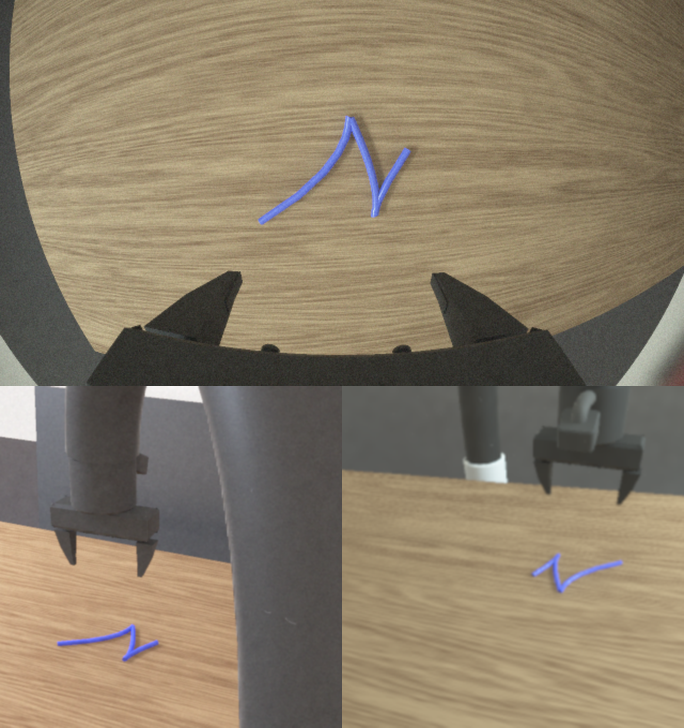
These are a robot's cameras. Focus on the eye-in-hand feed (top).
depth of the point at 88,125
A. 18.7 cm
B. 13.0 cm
A
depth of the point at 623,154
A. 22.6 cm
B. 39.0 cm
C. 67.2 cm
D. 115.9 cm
A
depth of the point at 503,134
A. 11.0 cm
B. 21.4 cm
B
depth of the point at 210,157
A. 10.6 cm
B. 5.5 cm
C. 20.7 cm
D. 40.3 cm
C
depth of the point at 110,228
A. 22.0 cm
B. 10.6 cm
A
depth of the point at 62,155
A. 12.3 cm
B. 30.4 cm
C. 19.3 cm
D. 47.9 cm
C
